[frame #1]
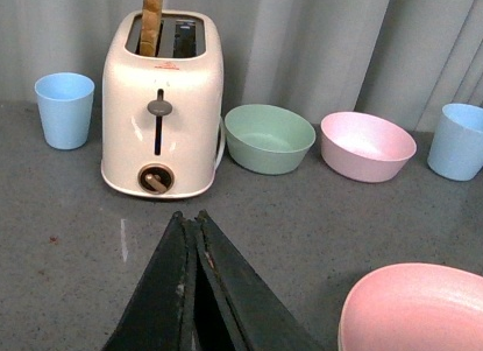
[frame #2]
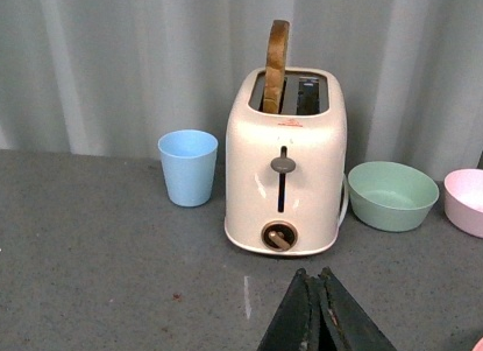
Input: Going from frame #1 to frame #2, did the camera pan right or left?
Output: Left
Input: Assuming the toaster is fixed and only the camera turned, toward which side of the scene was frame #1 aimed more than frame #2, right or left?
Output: Right
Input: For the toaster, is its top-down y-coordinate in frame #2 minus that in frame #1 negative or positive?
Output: Positive
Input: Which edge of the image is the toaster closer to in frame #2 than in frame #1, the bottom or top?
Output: Bottom
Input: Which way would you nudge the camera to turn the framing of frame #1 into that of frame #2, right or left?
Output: Left
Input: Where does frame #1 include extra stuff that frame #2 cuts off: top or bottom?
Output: Bottom
